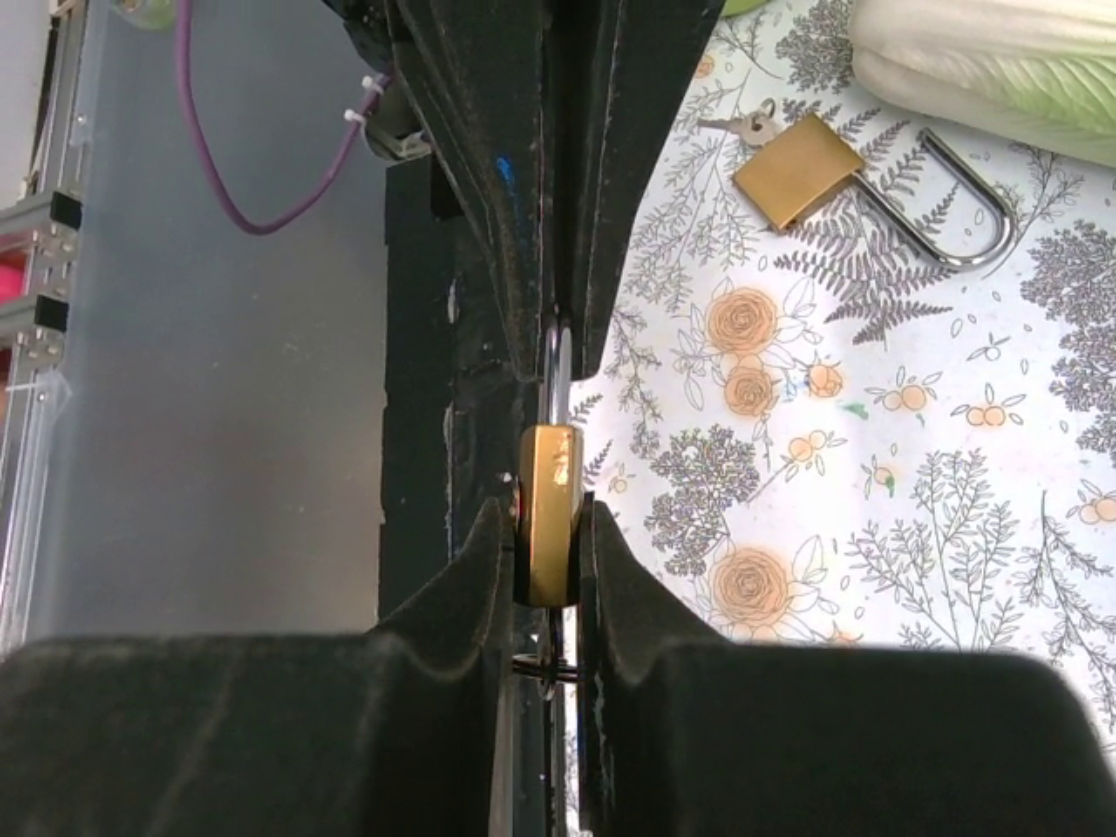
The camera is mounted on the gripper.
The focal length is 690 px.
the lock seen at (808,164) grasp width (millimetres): 55
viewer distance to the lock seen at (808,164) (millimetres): 373
